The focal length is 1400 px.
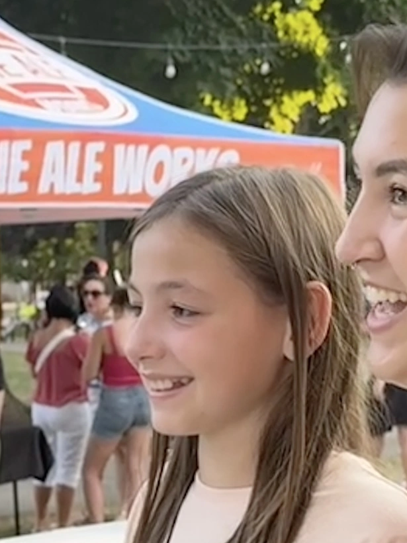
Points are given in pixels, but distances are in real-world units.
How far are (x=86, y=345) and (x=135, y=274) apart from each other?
6687mm

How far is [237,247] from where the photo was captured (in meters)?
1.59

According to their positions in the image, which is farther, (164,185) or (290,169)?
(164,185)

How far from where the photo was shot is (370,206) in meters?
1.22

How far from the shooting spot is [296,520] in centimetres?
150

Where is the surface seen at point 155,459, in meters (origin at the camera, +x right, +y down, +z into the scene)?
(-0.06, 0.24, 1.75)

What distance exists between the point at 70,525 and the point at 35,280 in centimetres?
1762

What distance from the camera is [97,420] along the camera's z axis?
8182 mm

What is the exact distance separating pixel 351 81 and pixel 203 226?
24 centimetres

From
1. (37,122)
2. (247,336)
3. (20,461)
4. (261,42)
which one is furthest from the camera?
(261,42)

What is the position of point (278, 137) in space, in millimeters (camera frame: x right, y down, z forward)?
(336, -594, 6321)

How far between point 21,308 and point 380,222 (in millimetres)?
37584

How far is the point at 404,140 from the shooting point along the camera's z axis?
47.1 inches

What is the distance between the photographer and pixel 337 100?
17.5 m

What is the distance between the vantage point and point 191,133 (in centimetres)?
604

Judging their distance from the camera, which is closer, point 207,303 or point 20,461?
point 207,303

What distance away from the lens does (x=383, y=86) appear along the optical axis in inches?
49.5

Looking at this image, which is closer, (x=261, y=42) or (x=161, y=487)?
(x=161, y=487)

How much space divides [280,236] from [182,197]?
0.13 meters

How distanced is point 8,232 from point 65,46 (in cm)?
489

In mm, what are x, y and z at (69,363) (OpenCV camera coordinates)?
(-793, 548, 8336)

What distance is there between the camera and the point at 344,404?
163cm

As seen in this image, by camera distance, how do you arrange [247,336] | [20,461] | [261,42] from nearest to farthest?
[247,336]
[20,461]
[261,42]
